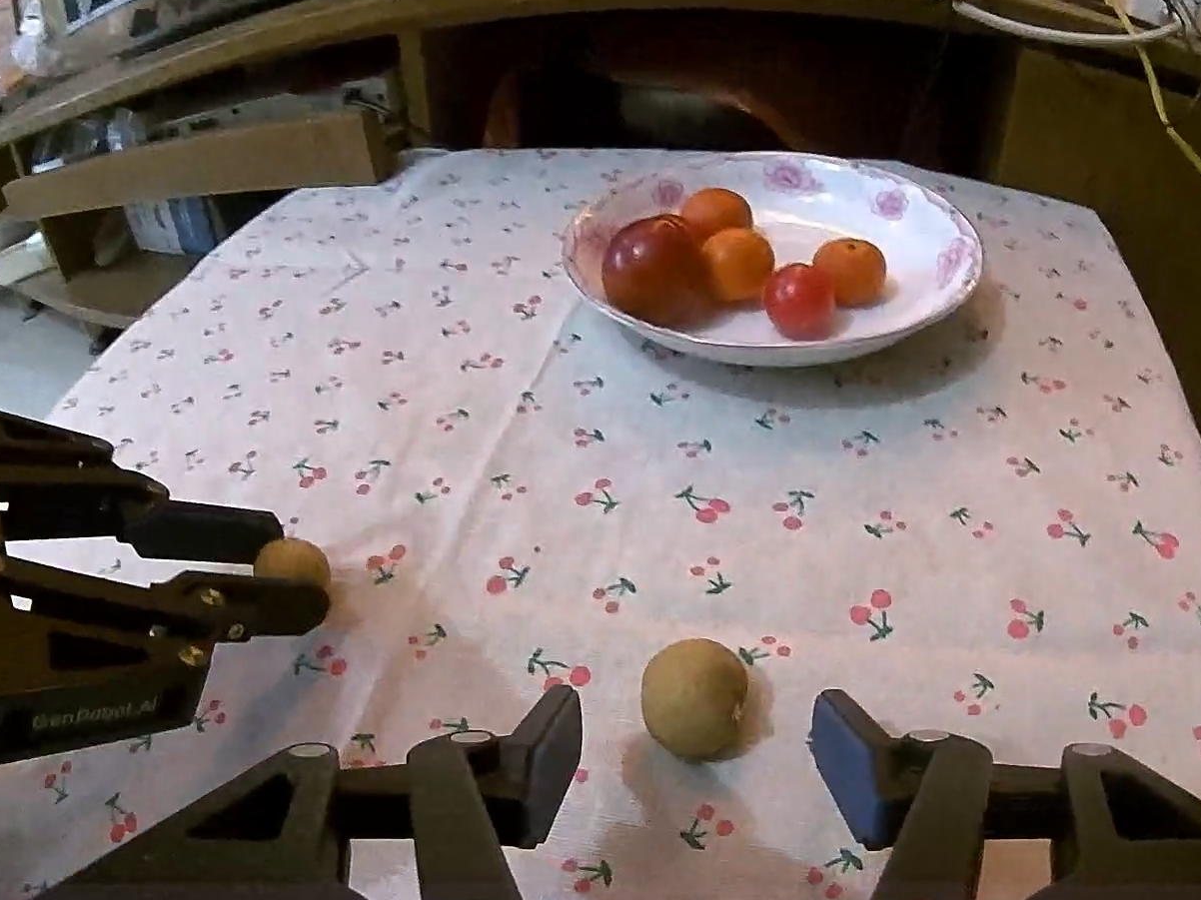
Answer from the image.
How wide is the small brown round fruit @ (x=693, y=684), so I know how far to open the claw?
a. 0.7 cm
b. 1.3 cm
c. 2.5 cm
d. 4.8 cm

c

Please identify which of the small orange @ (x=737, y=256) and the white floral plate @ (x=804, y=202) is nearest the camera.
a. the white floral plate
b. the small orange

b

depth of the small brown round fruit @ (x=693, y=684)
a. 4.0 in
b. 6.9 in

b

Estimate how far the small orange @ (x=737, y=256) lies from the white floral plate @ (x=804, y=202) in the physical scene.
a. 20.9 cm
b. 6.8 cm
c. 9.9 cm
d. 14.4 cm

c

